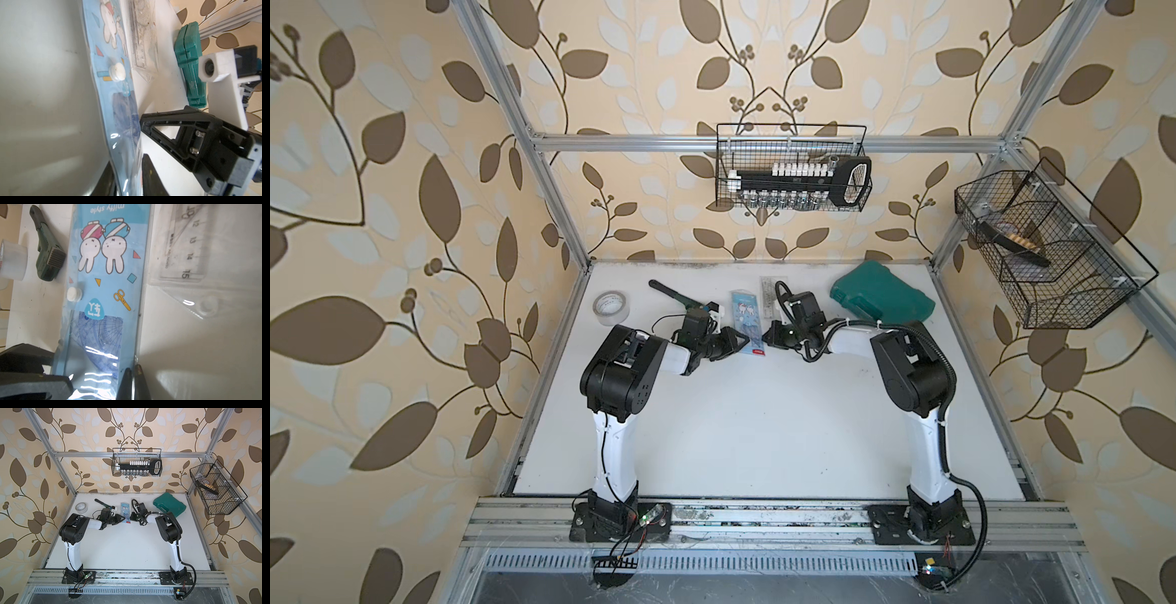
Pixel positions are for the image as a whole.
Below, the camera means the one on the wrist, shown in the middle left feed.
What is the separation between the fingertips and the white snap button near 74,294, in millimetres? roughly 90 millimetres
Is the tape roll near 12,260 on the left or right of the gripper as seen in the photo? Pretty sure it's left.
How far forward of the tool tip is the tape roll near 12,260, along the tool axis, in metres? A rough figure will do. 0.25 metres.
